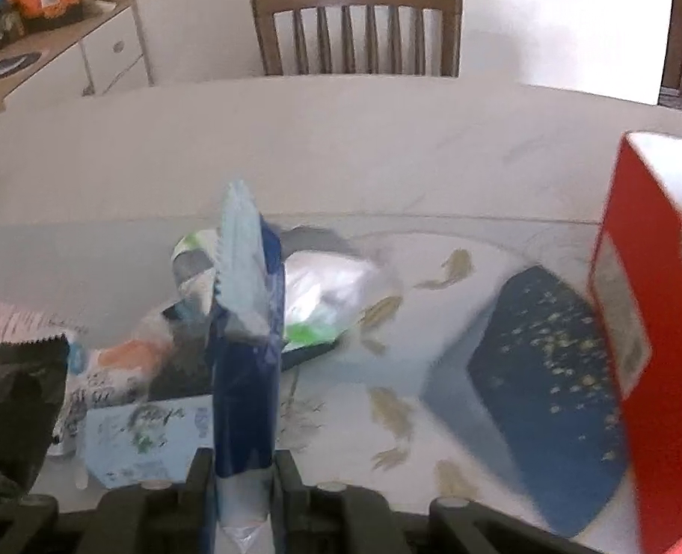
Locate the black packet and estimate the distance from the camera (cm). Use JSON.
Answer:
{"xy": [19, 374], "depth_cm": 14.9}

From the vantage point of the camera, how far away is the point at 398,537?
0.075 m

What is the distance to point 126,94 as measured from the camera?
660 mm

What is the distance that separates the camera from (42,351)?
0.157m

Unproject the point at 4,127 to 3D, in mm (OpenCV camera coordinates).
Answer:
(-444, -216, 635)

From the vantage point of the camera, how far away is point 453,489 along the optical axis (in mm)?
246

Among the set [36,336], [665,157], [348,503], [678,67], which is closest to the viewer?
[348,503]

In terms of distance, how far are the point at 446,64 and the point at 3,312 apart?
1.115m

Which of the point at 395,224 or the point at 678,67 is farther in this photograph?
the point at 678,67

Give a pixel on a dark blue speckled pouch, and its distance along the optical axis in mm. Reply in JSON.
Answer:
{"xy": [542, 404], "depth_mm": 282}

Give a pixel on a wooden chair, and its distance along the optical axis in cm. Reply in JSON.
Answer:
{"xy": [355, 23], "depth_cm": 119.4}

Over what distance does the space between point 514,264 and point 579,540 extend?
0.199 m

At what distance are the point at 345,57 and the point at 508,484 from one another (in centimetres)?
116.5

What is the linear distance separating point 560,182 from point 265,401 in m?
0.428

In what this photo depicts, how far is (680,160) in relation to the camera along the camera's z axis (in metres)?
0.292

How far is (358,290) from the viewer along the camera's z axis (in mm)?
278

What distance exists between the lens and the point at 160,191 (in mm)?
462

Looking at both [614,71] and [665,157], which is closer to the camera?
[665,157]

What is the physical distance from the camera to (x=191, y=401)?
24.7 cm

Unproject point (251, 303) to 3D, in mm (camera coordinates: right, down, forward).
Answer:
(-15, 4, 91)
